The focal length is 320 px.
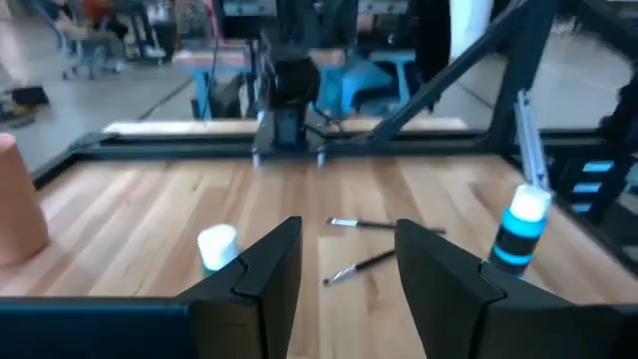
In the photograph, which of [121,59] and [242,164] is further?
[121,59]

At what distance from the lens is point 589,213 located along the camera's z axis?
0.60 m

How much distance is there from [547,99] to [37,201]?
401.5 cm

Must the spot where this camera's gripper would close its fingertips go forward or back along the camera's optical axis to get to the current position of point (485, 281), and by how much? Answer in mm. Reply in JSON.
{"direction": "back", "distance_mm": 45}

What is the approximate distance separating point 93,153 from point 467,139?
654mm

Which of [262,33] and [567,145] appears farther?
[567,145]

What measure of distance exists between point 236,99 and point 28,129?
2247mm

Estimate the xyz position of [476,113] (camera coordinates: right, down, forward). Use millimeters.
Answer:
(1378, -612, 2858)

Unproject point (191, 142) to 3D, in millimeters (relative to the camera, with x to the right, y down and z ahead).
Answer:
(-235, -72, 585)

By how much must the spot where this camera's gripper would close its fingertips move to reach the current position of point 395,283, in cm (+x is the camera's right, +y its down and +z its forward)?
(6.3, 8.1, 20.9)

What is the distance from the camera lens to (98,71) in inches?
184.87

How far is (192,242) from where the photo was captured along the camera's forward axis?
372 mm

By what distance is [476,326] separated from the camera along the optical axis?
2.38 inches

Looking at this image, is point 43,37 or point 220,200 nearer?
point 220,200

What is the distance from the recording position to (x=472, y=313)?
0.06m

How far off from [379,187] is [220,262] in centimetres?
29.2

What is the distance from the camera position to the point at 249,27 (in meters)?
0.30

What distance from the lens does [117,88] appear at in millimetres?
4069

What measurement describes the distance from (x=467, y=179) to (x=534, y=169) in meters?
0.10

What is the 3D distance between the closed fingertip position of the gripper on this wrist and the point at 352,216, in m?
0.30

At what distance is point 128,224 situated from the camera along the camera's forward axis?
0.40m

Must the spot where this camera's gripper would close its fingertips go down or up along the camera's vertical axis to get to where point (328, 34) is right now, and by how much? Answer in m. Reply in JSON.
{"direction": "up", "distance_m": 0.136}

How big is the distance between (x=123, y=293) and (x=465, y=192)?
17.01 inches

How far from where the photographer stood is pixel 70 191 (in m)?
0.47

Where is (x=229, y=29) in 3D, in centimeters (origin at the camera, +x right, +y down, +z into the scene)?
(-8.7, -14.4, 30.4)

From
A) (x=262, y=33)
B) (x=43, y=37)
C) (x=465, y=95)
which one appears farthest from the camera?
(x=43, y=37)

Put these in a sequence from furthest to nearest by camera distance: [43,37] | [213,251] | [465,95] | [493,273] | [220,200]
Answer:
[43,37] → [465,95] → [220,200] → [213,251] → [493,273]
